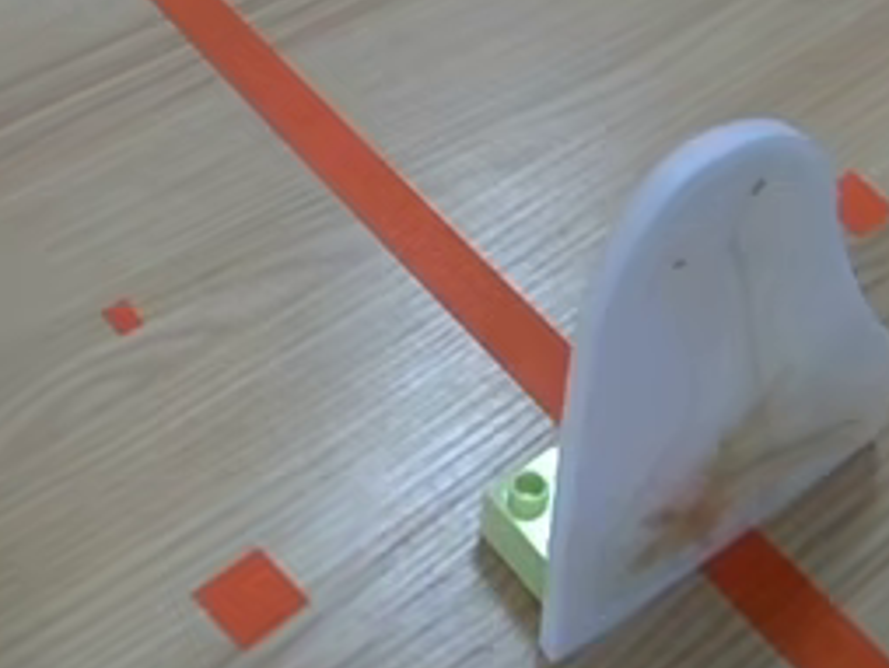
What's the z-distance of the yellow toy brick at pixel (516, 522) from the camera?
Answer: It's roughly 32.3 cm from the lens.
